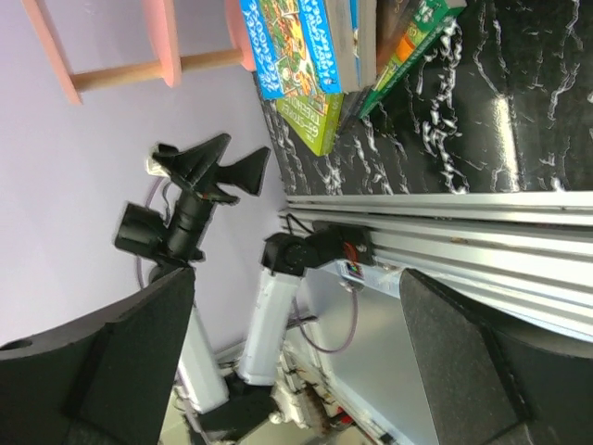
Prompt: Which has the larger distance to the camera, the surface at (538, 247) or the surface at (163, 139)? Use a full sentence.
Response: Of the surface at (538, 247) and the surface at (163, 139), the camera is farther from the surface at (163, 139).

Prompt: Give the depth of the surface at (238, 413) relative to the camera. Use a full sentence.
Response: The scene depth at the surface at (238, 413) is 58.2 cm.

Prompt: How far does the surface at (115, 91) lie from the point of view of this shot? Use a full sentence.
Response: Along the camera's viewing axis, the surface at (115, 91) is 78.5 cm out.

